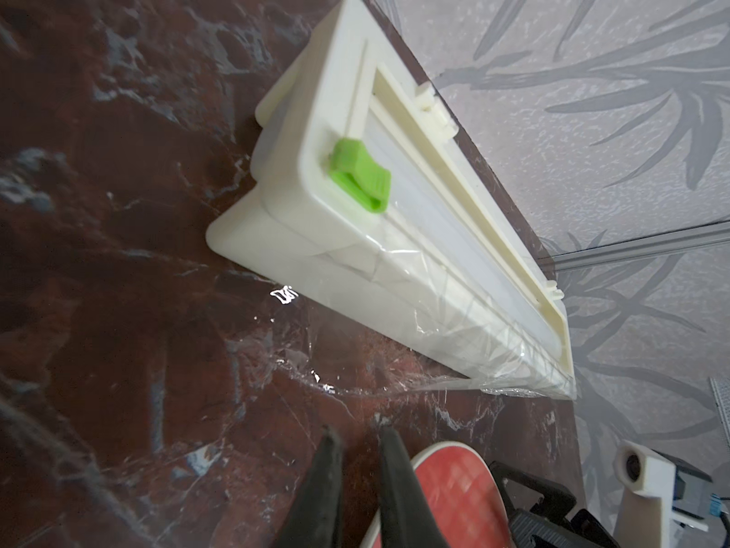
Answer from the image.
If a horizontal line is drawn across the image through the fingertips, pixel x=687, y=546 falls below it.
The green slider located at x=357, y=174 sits 77mm from the gripper's fingertips.
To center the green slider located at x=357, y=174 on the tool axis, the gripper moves 1mm left and 72mm up.
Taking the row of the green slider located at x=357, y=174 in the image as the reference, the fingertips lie below it.
